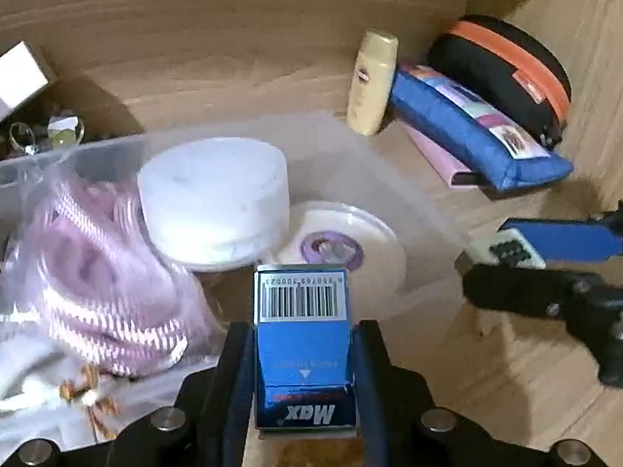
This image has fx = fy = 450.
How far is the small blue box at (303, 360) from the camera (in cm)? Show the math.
Real size ≈ 4.6 cm
Opposite edges: (301, 264), (306, 434)
Size in the image = √((306 − 301)² + (434 − 264)²) = 170 px
Depth = focal length × real size ÷ size in the image = 450 × 4.6 ÷ 170 = 12.2 cm
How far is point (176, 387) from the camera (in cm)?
12.9
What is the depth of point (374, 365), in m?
0.097
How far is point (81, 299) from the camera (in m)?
0.129
